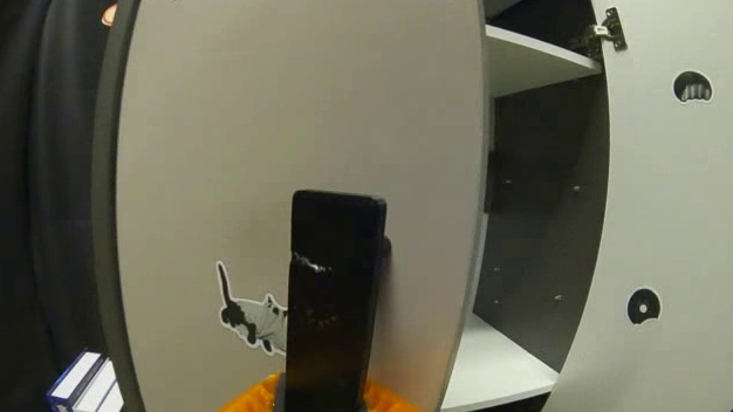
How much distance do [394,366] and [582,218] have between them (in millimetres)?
394

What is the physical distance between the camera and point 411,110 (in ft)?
0.423

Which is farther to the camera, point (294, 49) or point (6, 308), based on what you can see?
point (6, 308)

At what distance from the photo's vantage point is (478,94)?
0.120 meters

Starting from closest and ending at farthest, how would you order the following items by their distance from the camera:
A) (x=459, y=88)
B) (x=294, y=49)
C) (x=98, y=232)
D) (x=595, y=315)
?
(x=459, y=88) < (x=294, y=49) < (x=98, y=232) < (x=595, y=315)

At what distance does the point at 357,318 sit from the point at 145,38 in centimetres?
26.1

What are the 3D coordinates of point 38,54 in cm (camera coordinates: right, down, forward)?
(-69.5, -39.5, 51.4)

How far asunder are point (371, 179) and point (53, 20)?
92.7 centimetres

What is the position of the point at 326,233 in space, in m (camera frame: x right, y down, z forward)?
(-0.011, 0.009, 0.104)

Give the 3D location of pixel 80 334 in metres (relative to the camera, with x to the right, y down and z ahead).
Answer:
(-0.636, 0.331, 0.616)

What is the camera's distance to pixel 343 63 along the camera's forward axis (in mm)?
137

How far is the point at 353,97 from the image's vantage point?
0.137m

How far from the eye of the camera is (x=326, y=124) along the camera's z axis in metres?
0.142

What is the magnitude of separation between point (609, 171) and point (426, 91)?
36.0cm

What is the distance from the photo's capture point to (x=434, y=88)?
0.125 metres

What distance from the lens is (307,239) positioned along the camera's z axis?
10.6cm

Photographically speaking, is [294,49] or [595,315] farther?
[595,315]

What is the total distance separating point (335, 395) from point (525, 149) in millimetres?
546

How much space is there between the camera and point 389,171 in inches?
5.29

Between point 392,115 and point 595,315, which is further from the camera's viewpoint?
point 595,315

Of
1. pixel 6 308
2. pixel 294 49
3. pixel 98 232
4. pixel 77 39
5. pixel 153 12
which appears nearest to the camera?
pixel 294 49

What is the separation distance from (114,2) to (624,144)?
0.954m

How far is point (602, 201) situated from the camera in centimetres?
38.6
